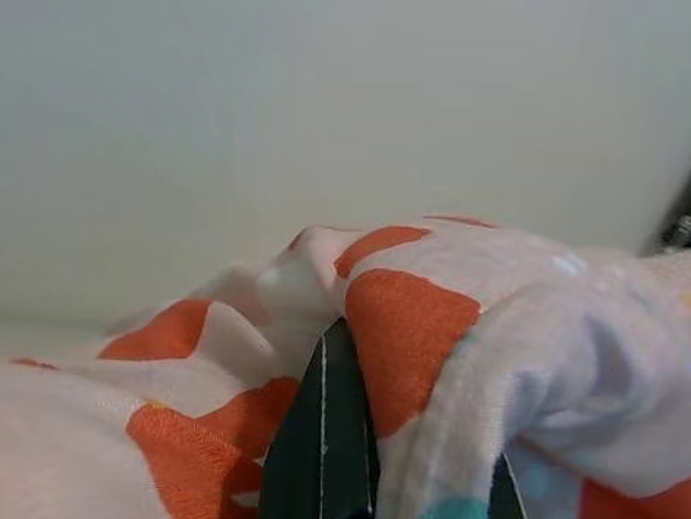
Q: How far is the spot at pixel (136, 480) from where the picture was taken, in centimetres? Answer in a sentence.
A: The spot at pixel (136, 480) appears at a camera distance of 7.8 cm.
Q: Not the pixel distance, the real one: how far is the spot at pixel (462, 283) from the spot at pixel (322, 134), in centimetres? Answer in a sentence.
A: distance from the spot at pixel (462, 283) to the spot at pixel (322, 134) is roughly 76.2 cm
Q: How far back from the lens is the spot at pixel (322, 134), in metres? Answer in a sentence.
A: The depth of the spot at pixel (322, 134) is 0.827 m.
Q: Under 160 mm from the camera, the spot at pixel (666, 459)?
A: yes
